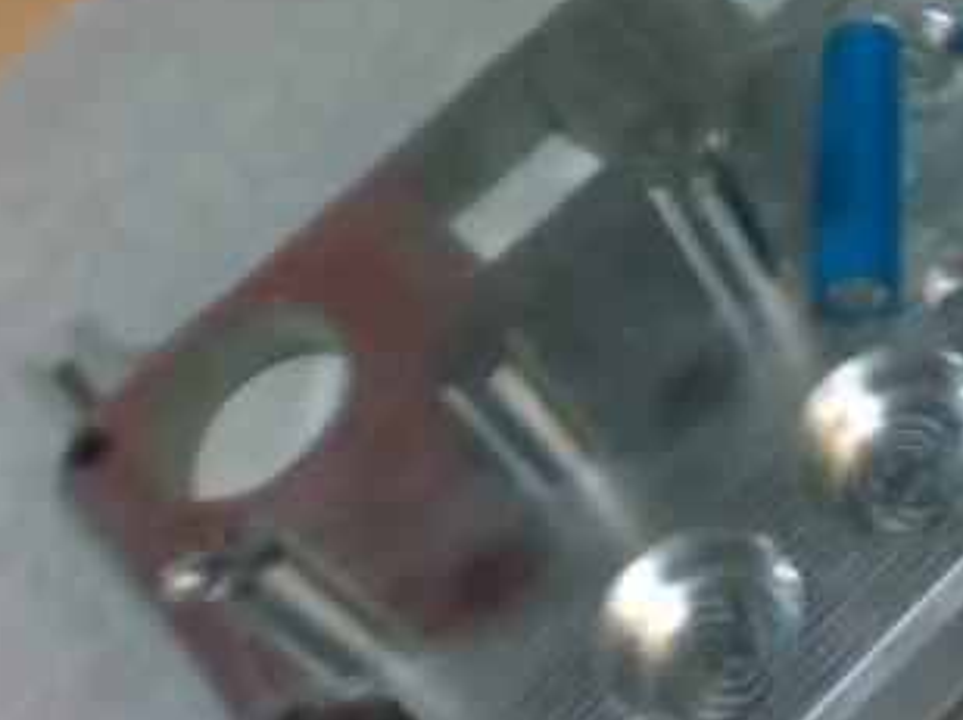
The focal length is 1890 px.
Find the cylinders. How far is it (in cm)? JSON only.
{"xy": [855, 166], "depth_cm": 39.0}
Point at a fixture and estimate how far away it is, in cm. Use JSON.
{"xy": [509, 394], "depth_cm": 36.1}
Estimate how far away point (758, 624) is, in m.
0.360
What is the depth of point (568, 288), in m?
0.415
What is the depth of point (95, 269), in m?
0.541
